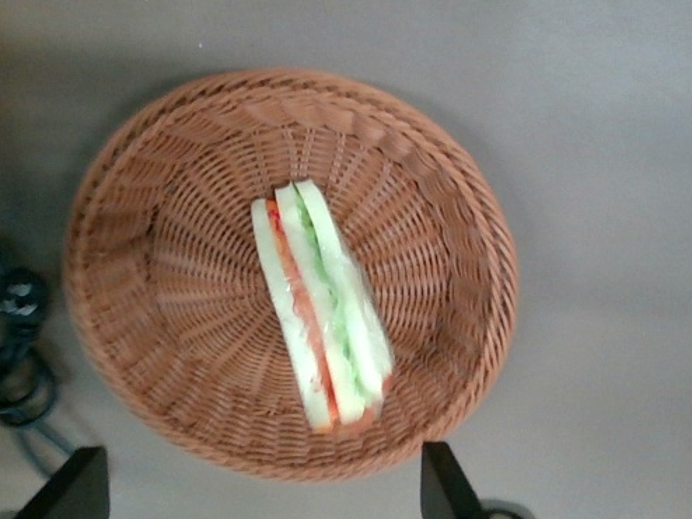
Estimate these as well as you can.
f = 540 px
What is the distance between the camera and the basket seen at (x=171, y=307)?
Close to 403mm.
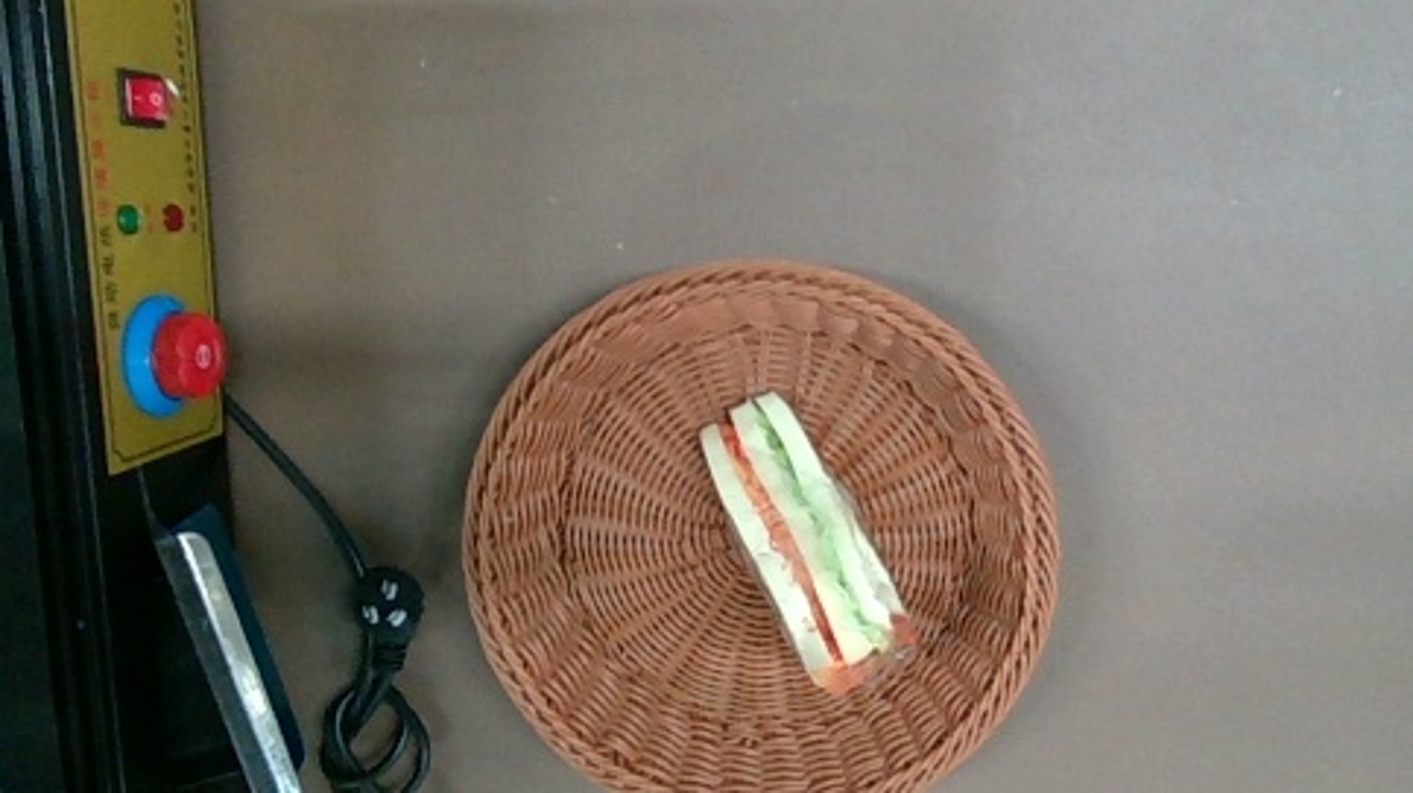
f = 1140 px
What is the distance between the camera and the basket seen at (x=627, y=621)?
Close to 608mm.
